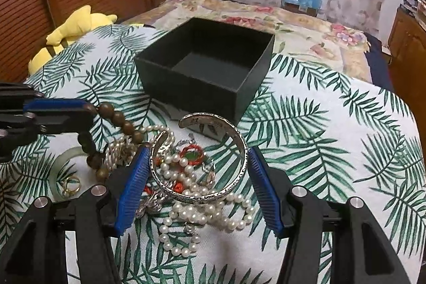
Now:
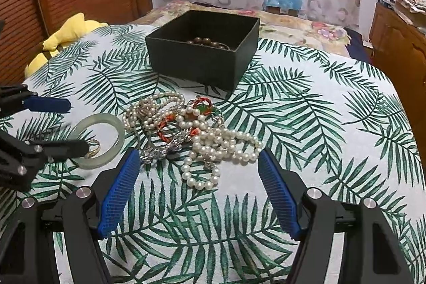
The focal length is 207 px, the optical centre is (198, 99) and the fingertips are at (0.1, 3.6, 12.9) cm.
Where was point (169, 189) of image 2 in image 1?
[145, 248]
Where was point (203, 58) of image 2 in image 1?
[199, 90]
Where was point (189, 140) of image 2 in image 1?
[169, 201]
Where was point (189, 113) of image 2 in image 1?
[175, 162]
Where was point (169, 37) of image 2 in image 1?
[162, 58]
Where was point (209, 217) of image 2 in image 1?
[182, 282]
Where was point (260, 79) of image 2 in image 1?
[268, 114]
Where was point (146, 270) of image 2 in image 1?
out of view
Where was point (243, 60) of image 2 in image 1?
[249, 89]
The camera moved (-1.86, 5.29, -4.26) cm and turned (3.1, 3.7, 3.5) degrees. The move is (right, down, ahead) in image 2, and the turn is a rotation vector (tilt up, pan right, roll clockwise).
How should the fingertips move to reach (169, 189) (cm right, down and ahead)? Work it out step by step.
Same point in image 1: (145, 248)
Lens distortion: too large to triangulate
Estimated depth ≈ 16.5 cm
Right of the camera ≈ -2.5 cm
Down from the camera ≈ 7.7 cm
Offset = (right, down, depth) - fingertips = (-2.5, 7.7, 16.5) - (0.1, 3.6, 12.9) = (-2.6, 4.1, 3.6) cm
Is that point where the fingertips would close? no
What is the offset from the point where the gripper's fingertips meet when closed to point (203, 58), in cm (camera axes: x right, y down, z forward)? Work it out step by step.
Same point in image 1: (199, 90)
Lens distortion: small
Without the rotation = (199, 90) rotated by (-3.1, -3.7, -3.5) degrees = (185, 102)
Shift in y = 102 - 58 = 44 px
Pixels from centre = 102 - 99 = 3 px
Depth = (focal length * move down - pixels from centre * move ahead) / shift = (207 * 5.29 - 3 * (-4.26)) / 44 = (1095.03 - (-12.78)) / 44 = 1107.81 / 44 = 25.2 cm
Right of the camera ≈ 0.5 cm
Down from the camera ≈ -5.1 cm
Offset = (right, down, depth) - fingertips = (0.5, -5.1, 25.2) - (0.1, 3.6, 12.9) = (0.4, -8.7, 12.3) cm
Is that point where the fingertips would close? no
